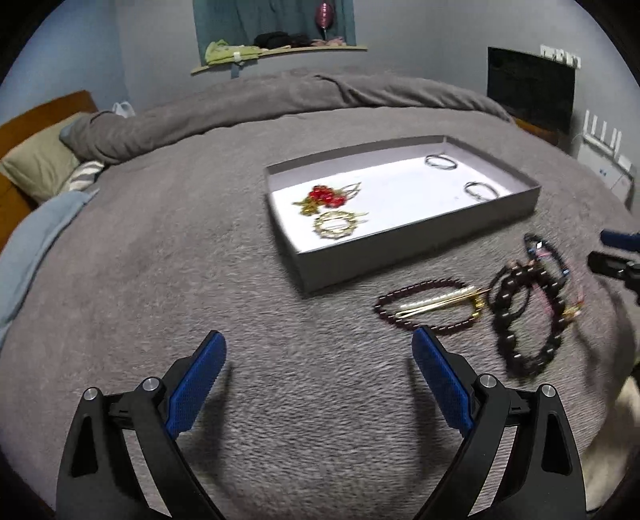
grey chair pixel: grey chair not found
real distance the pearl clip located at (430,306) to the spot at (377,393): 7 cm
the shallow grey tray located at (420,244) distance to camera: 17 cm
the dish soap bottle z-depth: not in this picture
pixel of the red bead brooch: (326,196)
